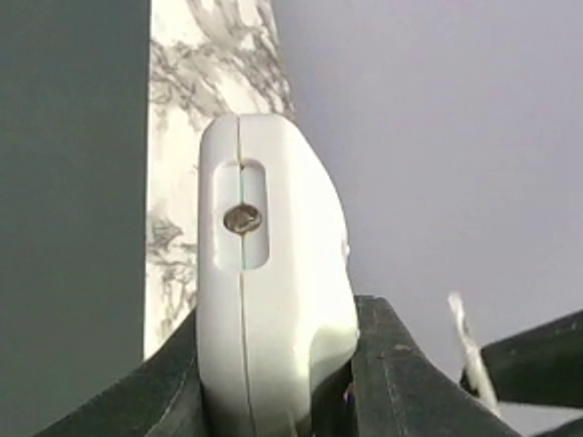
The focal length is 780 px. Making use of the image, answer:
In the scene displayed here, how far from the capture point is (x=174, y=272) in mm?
546

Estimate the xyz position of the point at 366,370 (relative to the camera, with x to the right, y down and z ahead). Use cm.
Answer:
(1.0, 2.1, 10.7)

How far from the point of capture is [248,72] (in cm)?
75.5

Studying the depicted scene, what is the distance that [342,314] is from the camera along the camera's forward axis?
10.4 cm

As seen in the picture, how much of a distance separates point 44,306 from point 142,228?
0.318 ft

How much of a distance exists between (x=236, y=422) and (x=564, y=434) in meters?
0.114

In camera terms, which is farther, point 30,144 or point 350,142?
point 350,142

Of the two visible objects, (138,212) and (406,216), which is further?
(406,216)

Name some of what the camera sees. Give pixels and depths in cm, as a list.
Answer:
- remote control (270, 310): 9.7 cm

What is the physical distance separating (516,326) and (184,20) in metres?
0.448

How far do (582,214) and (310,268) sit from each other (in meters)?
0.735

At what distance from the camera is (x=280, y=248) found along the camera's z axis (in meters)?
0.102

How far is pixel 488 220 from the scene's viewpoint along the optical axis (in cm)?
81.0

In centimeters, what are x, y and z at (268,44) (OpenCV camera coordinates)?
(-2.3, -18.3, 82.8)

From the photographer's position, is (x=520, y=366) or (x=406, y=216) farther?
(x=406, y=216)

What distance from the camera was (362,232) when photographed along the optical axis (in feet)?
2.816

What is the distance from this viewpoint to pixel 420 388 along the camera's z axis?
98 millimetres

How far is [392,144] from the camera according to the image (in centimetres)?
84.7
